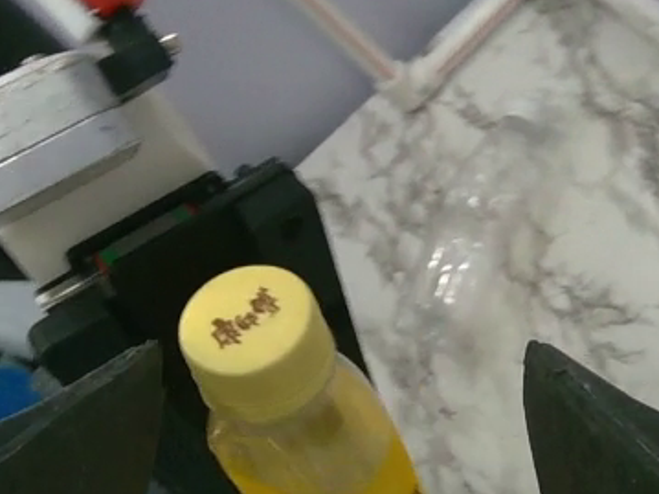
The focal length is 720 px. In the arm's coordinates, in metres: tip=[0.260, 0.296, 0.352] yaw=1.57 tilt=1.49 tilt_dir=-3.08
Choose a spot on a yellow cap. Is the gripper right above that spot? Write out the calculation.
Yellow cap: at (256, 336)
Where the gripper would land: (340, 358)
Error right in the picture ≈ -0.011 m
Error up in the picture ≈ 0.003 m
Picture right, in the arm's axes = (cos(yaw), sin(yaw)) = (cos(1.57), sin(1.57)) = (0.001, 1.000)
Picture up, in the arm's axes = (-sin(yaw), cos(yaw)) = (-1.000, 0.001)
Move = error right × picture right + error up × picture up = -0.011 × (0.001, 1.000) + 0.003 × (-1.000, 0.001) = (-0.003, -0.011) m
Target = tip + move = (0.260, 0.296) + (-0.003, -0.011) = (0.257, 0.285) m
Distance to move = √((-0.003)² + (-0.011)²) = 0.011 m
Lined up (within 0.02 m)? 0.011 < 0.02, so yes
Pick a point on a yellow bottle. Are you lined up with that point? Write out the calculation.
Yellow bottle: at (303, 437)
Where the gripper would land: (340, 358)
Error right in the picture ≈ -0.022 m
Error up in the picture ≈ -0.007 m
Picture right, in the arm's axes = (cos(yaw), sin(yaw)) = (cos(1.57), sin(1.57)) = (0.001, 1.000)
Picture up, in the arm's axes = (-sin(yaw), cos(yaw)) = (-1.000, 0.001)
Move = error right × picture right + error up × picture up = -0.022 × (0.001, 1.000) + (-0.007) × (-1.000, 0.001) = (0.007, -0.022) m
Target = tip + move = (0.260, 0.296) + (0.007, -0.022) = (0.267, 0.274) m
Distance to move = √(0.007² + (-0.022)²) = 0.023 m
Lined up (within 0.02 m)? 0.023 ≥ 0.02, so no
